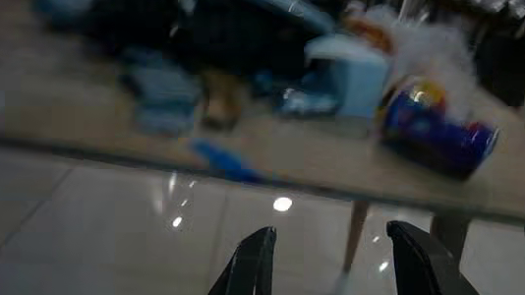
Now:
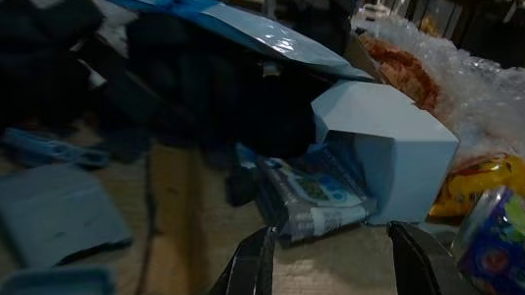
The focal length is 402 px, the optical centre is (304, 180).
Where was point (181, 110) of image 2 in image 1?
[226, 46]
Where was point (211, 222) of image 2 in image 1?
[241, 104]
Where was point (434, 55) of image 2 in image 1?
[397, 30]
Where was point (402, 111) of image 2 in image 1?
[359, 50]
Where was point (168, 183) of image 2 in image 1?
[217, 84]
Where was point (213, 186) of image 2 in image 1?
[242, 90]
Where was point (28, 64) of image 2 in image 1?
[145, 10]
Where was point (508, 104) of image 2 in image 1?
[436, 57]
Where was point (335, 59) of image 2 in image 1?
[321, 19]
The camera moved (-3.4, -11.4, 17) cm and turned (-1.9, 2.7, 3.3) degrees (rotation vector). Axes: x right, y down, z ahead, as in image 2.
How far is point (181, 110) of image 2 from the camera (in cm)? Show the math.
In image 1: (226, 46)
Lens distortion: small
With the camera's turn undone = (226, 46) rotated by (1.9, -2.7, -3.3) degrees = (197, 35)
Parallax in y = 35 - 110 = -75 px
Pixels from centre = 35 - 180 = -145 px
Depth = (focal length * move down - pixels from centre * move ahead) / parallax = (402 * (-11.4) - (-145) * 17) / (-75) = (-4582.8 - (-2465)) / (-75) = -2117.8 / (-75) = 28.2 cm
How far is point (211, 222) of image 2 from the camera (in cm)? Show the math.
In image 1: (241, 104)
Lens distortion: small
With the camera's turn undone = (241, 104) rotated by (1.9, -2.7, -3.3) degrees = (216, 94)
Parallax in y = 94 - 222 = -128 px
Pixels from centre = 94 - 180 = -86 px
Depth = (focal length * move down - pixels from centre * move ahead) / parallax = (402 * (-11.4) - (-86) * 17) / (-128) = (-4582.8 - (-1462)) / (-128) = -3120.8 / (-128) = 24.4 cm
